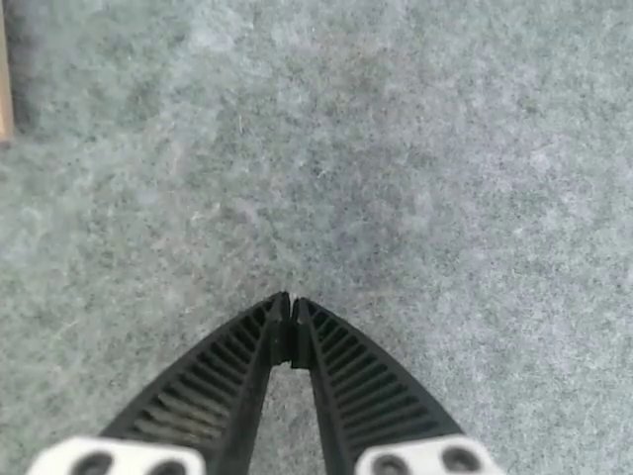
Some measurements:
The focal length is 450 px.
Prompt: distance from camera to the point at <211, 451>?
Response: 0.078m

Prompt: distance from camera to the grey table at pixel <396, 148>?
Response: 0.156m

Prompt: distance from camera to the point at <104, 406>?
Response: 0.123m

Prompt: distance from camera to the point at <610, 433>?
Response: 0.175m

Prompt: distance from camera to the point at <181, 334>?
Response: 0.130m

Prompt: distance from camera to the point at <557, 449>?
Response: 0.166m

